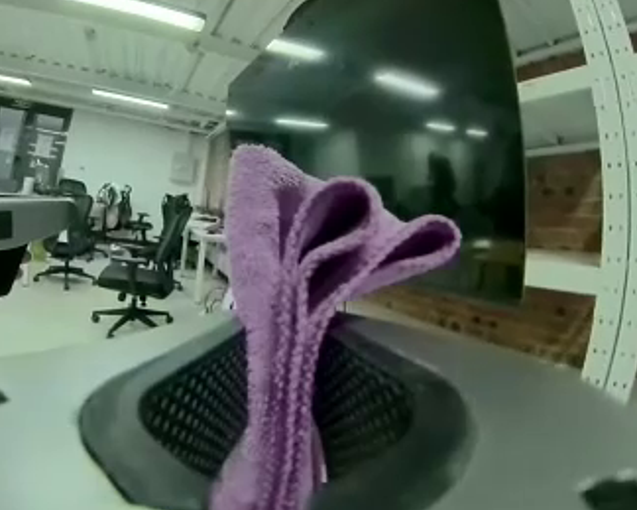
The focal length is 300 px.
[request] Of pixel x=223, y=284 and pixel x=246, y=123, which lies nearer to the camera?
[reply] pixel x=246, y=123
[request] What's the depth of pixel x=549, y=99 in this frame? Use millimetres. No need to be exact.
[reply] 553 millimetres
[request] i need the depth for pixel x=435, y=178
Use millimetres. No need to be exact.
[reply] 452 millimetres
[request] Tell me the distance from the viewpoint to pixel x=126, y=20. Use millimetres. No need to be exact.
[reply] 1830 millimetres
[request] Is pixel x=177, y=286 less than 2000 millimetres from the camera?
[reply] no
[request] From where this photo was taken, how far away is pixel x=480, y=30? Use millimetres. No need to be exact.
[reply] 337 millimetres
